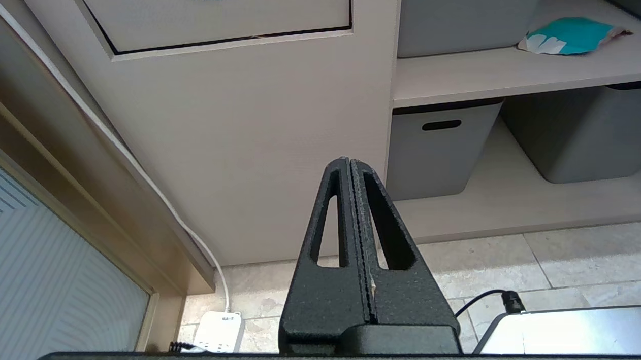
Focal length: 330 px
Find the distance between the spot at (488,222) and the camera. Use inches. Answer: ~32.3 in
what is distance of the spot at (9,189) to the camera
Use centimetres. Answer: ~41.0 cm
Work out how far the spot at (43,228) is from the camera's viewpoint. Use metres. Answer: ~0.451 m
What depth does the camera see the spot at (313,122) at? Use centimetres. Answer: ~50.9 cm
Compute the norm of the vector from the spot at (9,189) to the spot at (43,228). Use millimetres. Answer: ~69 mm
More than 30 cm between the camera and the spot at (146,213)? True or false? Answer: true
